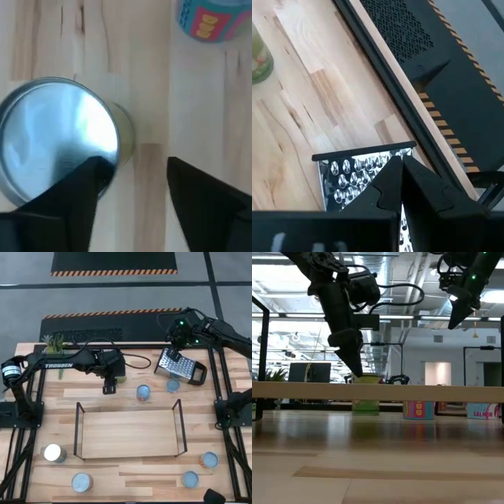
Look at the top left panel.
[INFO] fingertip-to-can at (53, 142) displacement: left 37 mm, up 13 mm and forward 1 mm
